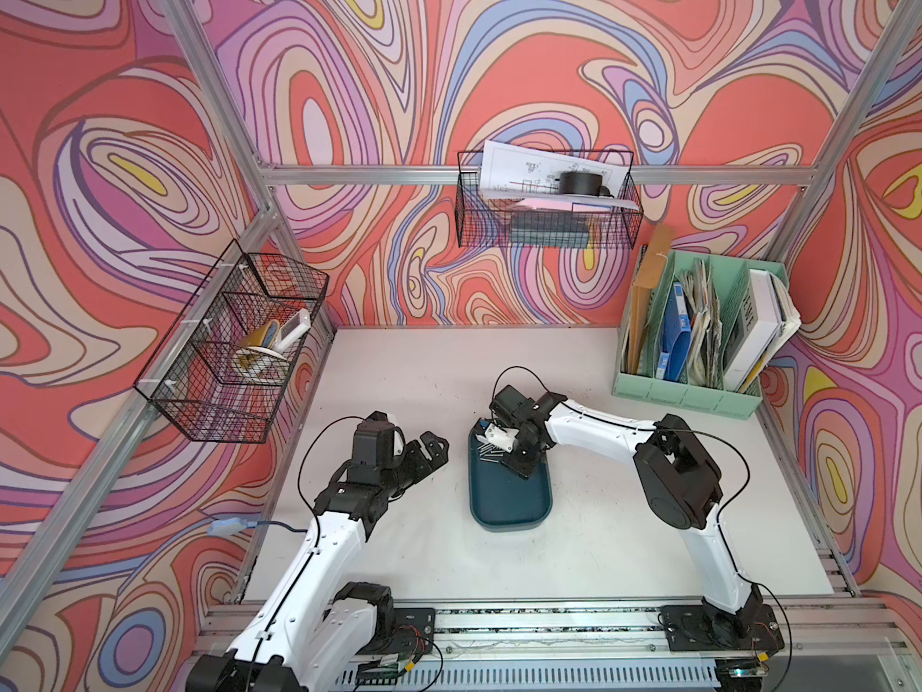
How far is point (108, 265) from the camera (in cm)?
58.6
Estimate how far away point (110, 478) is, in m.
0.56
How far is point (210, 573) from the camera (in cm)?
78.3
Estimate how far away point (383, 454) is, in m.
0.65
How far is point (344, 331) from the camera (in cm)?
125.2
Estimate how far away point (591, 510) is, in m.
0.89
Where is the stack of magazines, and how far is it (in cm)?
(706, 348), 94.4 cm
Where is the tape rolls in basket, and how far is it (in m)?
(273, 337), 0.770 m
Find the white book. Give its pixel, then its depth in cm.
(770, 314), 88.4 cm
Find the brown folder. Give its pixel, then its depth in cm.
(653, 264), 87.9 cm
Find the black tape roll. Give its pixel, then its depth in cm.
(583, 183), 83.4 cm
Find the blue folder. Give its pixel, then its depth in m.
(679, 332), 0.919 m
